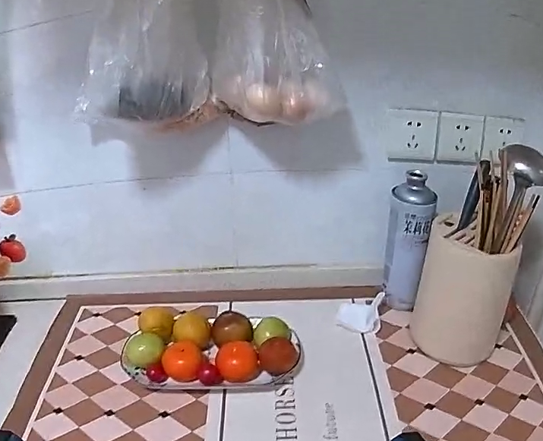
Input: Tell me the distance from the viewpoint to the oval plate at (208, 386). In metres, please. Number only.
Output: 0.650
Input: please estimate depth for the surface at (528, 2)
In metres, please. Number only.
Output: 0.668
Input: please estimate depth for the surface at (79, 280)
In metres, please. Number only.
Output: 0.868
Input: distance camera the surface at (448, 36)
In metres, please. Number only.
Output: 0.699
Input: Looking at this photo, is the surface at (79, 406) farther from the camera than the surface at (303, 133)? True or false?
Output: false
